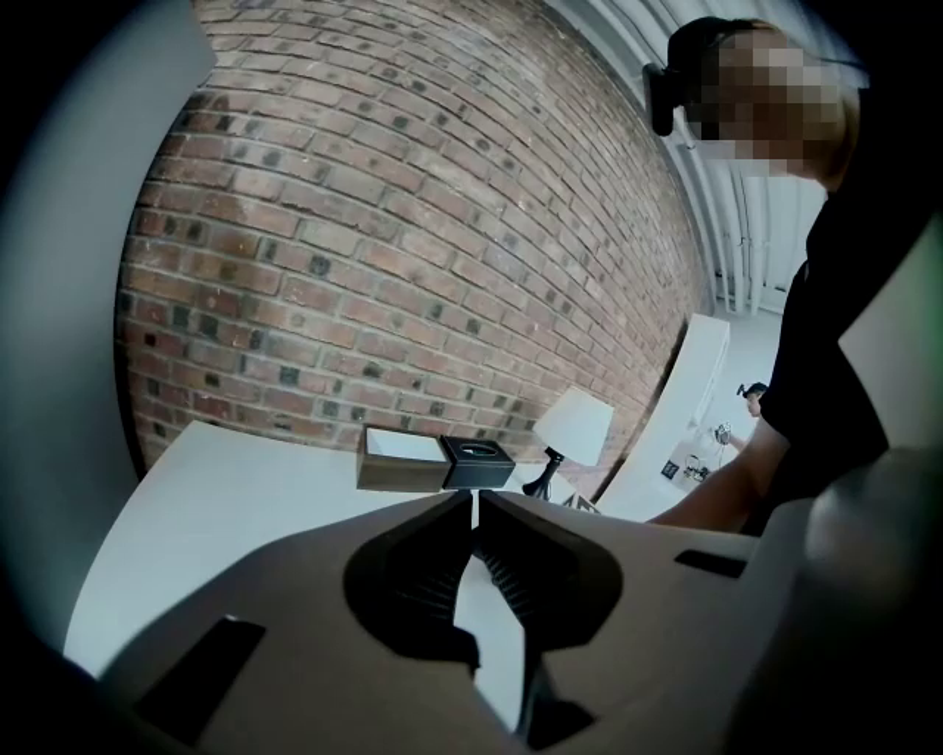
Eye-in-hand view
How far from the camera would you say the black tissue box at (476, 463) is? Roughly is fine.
Approximately 55 cm.

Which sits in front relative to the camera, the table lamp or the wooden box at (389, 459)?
The wooden box.

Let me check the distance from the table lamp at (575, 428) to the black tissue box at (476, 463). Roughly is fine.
Approximately 28 cm.

